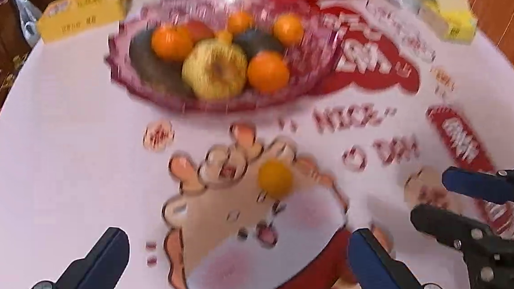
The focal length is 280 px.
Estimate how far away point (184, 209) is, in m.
0.25
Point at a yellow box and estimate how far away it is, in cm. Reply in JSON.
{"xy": [94, 7], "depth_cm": 41.0}
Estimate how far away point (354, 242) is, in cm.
10.5
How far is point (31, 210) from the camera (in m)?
0.24
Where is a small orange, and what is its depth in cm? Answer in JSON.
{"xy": [268, 73], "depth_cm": 27.6}
